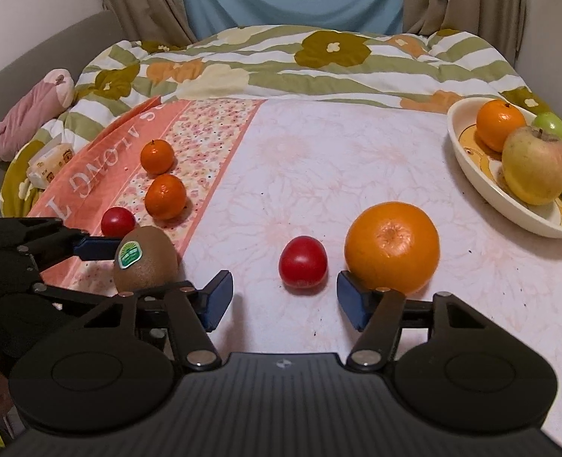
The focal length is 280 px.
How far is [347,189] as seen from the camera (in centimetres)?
22.6

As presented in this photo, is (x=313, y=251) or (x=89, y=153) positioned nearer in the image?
(x=313, y=251)

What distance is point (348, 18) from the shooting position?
1.100 m

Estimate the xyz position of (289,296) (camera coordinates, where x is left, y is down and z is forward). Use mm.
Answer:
(-6, 44, 178)

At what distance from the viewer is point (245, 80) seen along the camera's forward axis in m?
0.727

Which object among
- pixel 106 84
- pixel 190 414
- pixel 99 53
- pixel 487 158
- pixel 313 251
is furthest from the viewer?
pixel 99 53

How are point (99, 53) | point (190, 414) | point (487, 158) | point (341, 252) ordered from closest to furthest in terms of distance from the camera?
point (190, 414) < point (341, 252) < point (487, 158) < point (99, 53)

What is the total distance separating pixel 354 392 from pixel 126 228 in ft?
0.718

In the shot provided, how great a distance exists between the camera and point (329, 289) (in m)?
0.177

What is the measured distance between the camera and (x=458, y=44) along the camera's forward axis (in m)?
0.739

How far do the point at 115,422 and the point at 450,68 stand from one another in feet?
3.142

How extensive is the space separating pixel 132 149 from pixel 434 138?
1.147 feet

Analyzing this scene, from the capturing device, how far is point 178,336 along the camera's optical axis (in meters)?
0.068

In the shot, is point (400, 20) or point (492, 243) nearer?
point (492, 243)

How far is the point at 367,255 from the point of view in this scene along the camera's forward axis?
0.149 metres

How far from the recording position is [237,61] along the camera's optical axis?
0.839 meters

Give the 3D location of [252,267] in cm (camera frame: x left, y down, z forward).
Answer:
(2.0, 2.7, 19.4)

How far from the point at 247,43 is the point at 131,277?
1104 mm

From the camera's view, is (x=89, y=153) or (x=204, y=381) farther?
(x=89, y=153)

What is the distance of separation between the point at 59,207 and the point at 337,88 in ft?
2.253

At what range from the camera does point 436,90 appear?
61.8 cm

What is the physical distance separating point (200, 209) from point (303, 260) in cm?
11.2

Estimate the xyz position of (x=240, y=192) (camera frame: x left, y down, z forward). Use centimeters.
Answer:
(3.5, -3.1, 24.0)
